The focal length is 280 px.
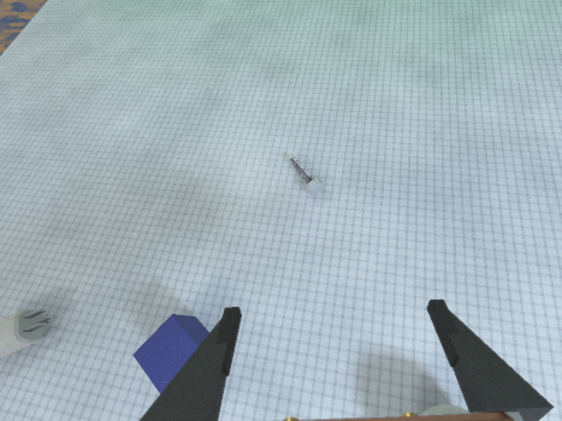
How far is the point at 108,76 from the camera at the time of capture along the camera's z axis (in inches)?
17.73

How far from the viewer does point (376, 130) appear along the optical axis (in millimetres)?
312

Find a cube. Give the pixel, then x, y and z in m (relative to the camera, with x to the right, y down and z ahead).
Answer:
[170, 348], at (-0.082, 0.106, 0.226)

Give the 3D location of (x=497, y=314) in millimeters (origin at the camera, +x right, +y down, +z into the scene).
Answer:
(182, 88, 213)

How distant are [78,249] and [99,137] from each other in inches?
6.06

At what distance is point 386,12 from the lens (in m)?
0.39

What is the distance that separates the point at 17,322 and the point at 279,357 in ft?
0.77

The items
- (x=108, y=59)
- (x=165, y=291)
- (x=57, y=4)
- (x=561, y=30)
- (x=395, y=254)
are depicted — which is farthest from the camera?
(x=57, y=4)

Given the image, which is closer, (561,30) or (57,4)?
(561,30)

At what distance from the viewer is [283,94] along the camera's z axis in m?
0.36

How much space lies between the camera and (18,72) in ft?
1.63

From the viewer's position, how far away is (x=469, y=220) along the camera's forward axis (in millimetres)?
248

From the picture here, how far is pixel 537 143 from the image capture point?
26.3 cm

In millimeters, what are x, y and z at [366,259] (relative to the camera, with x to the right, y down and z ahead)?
(83, 47, 256)

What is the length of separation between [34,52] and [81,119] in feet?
0.69

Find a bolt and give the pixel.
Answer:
(313,184)

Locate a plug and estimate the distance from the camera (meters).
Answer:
(7, 334), 0.276 meters

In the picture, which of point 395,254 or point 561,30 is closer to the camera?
point 395,254

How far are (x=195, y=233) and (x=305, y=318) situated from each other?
14.4cm

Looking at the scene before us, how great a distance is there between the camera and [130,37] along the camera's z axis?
18.99 inches
